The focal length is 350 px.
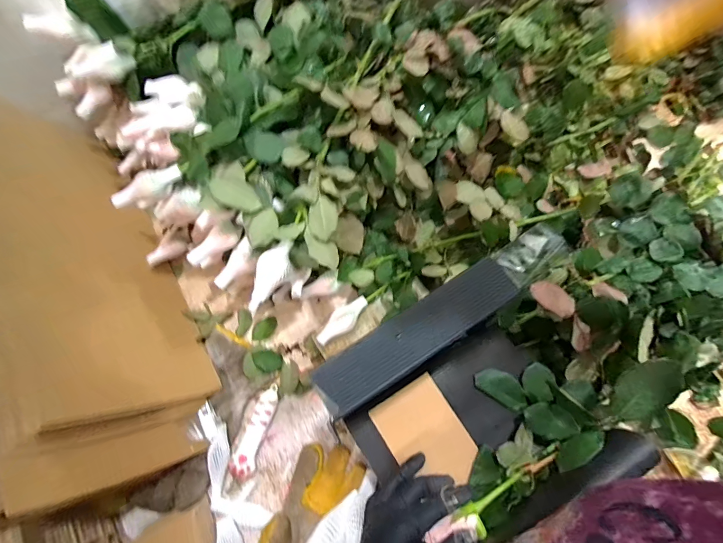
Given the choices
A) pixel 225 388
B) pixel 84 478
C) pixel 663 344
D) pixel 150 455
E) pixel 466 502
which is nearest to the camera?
pixel 466 502

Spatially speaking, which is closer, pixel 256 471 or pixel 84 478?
pixel 84 478

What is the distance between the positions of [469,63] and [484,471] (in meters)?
0.561

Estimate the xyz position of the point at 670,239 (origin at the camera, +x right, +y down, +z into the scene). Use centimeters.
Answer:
(37.8, -3.9, 42.3)

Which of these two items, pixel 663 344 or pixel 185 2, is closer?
pixel 663 344

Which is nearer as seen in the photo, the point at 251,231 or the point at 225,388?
the point at 251,231

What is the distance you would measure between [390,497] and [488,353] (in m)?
0.185

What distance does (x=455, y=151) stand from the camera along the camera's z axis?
0.543 meters

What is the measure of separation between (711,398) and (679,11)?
57.8cm

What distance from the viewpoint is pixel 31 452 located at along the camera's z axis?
1.004 ft

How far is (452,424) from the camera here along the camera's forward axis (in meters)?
0.376

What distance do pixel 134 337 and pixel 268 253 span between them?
0.773 ft

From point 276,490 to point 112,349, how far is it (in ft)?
0.919

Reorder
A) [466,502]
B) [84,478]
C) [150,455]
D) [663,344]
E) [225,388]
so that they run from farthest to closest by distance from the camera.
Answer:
[225,388] > [150,455] > [663,344] > [84,478] > [466,502]

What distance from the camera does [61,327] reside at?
0.408 meters

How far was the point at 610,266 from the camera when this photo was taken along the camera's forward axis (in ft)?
1.440

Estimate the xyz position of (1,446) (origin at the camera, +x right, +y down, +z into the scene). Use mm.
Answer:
(-308, 150, 295)

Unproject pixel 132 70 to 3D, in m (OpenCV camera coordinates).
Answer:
(-0.336, -0.295, 0.506)

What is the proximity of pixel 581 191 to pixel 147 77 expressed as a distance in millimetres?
737

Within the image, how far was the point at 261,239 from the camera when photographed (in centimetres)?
41.3

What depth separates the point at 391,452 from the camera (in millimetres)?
370

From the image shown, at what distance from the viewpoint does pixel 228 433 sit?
474mm

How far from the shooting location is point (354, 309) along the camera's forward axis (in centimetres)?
49.1
